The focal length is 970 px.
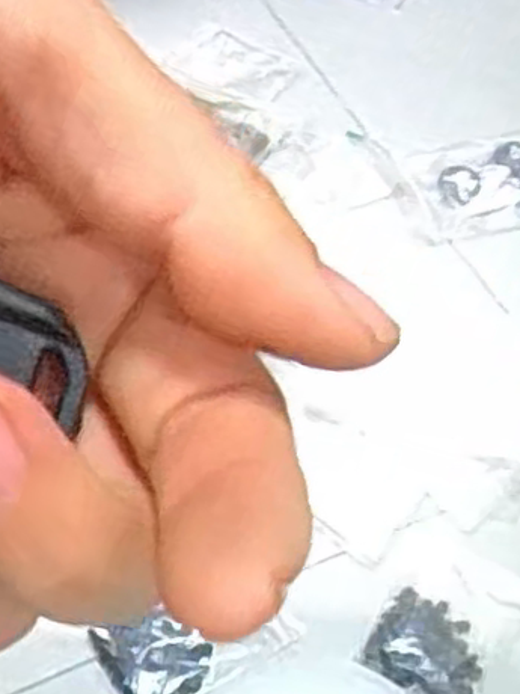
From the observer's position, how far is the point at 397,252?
0.69 metres

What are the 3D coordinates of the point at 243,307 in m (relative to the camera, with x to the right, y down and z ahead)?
(-0.002, -0.004, 0.108)

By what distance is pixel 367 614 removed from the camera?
53.6 centimetres

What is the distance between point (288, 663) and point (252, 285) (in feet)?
1.48

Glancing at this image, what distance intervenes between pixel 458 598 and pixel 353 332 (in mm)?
472

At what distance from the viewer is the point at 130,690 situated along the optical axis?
0.51 metres

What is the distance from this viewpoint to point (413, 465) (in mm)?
591

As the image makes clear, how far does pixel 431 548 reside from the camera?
1.846 ft

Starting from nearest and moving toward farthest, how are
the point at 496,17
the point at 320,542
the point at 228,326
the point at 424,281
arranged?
the point at 228,326 < the point at 320,542 < the point at 424,281 < the point at 496,17

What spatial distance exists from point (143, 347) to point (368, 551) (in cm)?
46.9

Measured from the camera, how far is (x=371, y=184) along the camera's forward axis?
73.5 cm

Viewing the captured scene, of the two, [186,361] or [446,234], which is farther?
[446,234]

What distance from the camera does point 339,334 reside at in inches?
4.20

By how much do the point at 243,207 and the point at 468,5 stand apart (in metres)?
0.92

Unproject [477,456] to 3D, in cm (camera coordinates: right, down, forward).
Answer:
(13.4, 6.7, 59.8)

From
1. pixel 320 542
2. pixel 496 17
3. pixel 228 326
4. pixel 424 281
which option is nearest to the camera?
pixel 228 326

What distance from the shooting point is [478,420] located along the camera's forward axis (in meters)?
0.61

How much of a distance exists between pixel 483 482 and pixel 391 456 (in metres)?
0.06

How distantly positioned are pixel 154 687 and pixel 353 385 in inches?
8.74

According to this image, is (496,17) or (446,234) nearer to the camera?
(446,234)

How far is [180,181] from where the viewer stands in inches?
4.03

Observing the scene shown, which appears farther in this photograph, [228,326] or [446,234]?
[446,234]

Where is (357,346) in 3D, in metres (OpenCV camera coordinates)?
(0.011, 0.000, 0.108)
